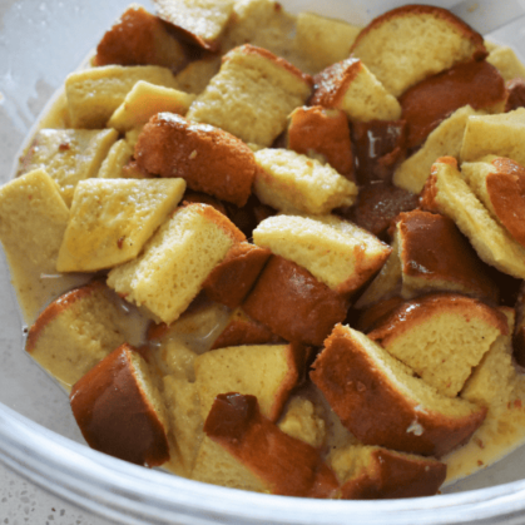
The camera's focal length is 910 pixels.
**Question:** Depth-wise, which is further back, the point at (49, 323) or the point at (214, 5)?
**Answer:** The more distant is the point at (214, 5).

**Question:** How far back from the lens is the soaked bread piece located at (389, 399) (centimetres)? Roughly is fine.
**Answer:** Its depth is about 28 cm.

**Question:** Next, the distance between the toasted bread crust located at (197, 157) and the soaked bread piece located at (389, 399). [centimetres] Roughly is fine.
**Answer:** About 10 cm apart.

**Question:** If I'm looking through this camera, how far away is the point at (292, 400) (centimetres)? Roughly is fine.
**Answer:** Roughly 30 cm.

